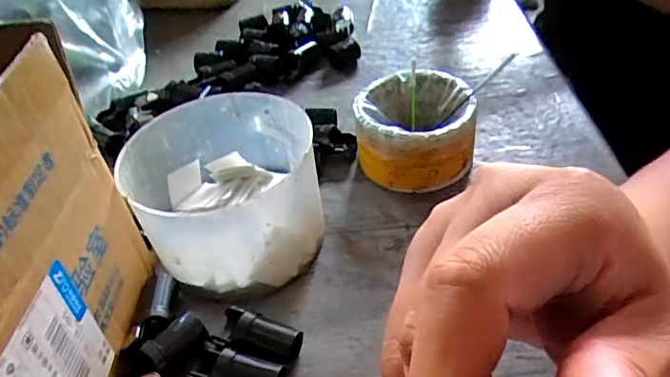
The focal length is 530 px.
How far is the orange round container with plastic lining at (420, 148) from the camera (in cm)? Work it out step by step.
Opposite edges: (355, 130), (475, 130)
Actual size ≈ 8.9 cm
Size in the image = 475 - 355 = 120 px
Depth = focal length · actual size / size in the image = 530 · 8.9 / 120 = 39.3 cm
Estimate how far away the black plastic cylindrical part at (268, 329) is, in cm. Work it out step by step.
Opposite edges: (226, 320), (302, 345)
Actual size ≈ 4.4 cm
Size in the image = √((302 - 226)² + (345 - 320)²) = 80 px
Depth = focal length · actual size / size in the image = 530 · 4.4 / 80 = 29.1 cm
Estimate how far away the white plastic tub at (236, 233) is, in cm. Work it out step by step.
Opposite edges: (118, 190), (320, 190)
Actual size ≈ 13.0 cm
Size in the image = 320 - 118 = 202 px
Depth = focal length · actual size / size in the image = 530 · 13.0 / 202 = 34.1 cm
